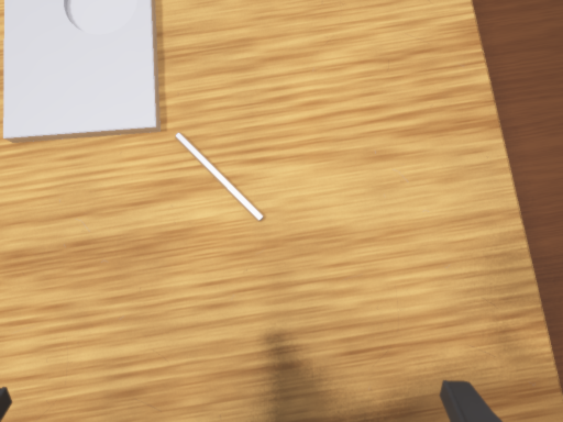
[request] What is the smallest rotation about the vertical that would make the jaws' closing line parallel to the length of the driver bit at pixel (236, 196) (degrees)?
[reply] 46
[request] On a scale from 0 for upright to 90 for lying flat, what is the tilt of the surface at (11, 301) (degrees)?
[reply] 90
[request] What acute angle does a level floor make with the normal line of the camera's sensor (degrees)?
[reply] 82
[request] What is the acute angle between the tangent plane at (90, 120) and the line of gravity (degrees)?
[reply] 90
